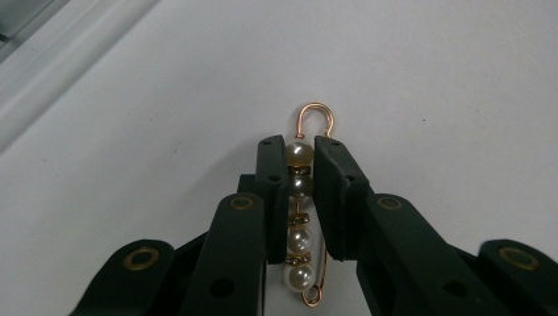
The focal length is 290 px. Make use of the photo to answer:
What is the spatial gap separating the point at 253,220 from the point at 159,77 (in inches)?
2.96

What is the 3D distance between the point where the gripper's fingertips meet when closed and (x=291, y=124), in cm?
1.7

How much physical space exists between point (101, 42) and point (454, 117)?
14.7cm

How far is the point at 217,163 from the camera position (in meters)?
0.111

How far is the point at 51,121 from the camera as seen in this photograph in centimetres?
10.6

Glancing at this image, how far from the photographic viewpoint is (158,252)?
0.201 feet

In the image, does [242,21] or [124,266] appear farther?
[242,21]

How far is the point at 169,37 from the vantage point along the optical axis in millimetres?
112

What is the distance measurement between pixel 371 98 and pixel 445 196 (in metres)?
0.052

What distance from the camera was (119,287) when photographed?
5.2cm

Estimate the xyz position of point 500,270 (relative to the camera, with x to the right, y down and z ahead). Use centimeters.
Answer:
(4.4, 2.2, 5.6)

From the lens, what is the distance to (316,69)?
117 millimetres

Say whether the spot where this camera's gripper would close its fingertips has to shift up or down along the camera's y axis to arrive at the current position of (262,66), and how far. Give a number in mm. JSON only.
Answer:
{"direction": "up", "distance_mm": 39}

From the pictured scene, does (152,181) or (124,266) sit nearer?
(124,266)

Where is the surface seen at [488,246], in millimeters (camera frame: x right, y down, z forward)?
(46, 19, 62)

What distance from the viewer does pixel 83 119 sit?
10.7 cm

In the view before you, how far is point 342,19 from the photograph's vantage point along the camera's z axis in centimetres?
11.9

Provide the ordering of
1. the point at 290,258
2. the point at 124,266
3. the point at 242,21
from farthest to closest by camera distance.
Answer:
the point at 242,21, the point at 290,258, the point at 124,266

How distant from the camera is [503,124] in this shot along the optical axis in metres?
0.125

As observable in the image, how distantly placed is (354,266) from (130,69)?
0.385 feet

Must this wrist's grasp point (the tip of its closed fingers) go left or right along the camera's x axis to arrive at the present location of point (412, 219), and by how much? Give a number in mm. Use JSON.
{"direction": "right", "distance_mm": 22}

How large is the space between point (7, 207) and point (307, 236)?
0.357 feet

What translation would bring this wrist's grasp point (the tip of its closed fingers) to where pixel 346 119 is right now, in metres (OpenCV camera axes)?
(0.018, -0.018, 0.006)

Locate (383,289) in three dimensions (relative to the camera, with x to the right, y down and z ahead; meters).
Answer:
(0.025, 0.031, 0.067)

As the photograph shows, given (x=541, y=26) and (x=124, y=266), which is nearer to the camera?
(x=124, y=266)

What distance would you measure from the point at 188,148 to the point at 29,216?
62mm

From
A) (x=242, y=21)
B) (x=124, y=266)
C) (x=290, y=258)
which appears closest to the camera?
(x=124, y=266)
